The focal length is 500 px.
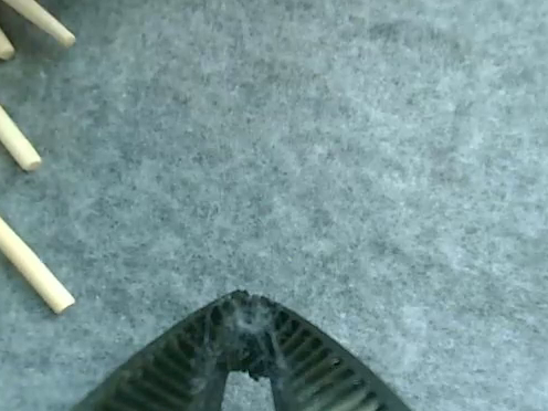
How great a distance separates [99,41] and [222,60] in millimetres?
37

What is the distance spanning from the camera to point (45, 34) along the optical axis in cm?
15.0

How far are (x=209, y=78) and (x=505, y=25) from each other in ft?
0.29

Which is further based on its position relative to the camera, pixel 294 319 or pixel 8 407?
pixel 8 407

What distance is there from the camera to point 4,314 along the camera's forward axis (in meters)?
0.14

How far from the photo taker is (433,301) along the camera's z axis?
13.5 centimetres

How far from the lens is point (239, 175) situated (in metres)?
0.14

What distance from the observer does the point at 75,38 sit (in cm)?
14.9

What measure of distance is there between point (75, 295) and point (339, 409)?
8.3 centimetres

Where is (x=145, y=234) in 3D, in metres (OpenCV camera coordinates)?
(-0.036, 0.008, 0.140)

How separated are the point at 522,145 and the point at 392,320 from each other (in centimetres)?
6.3

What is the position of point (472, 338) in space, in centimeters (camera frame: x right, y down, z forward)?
(5.3, 3.6, 13.4)

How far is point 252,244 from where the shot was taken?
0.14 meters

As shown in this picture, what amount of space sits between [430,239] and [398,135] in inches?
1.23

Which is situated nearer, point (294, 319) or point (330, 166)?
point (294, 319)

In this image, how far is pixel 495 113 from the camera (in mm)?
145

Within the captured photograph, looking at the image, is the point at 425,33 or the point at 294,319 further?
the point at 425,33

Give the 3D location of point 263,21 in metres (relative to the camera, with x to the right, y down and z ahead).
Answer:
(-0.003, -0.055, 0.150)

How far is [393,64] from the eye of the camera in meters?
0.15

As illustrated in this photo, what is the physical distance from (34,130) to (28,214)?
0.080ft

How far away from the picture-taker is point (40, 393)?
5.20 inches
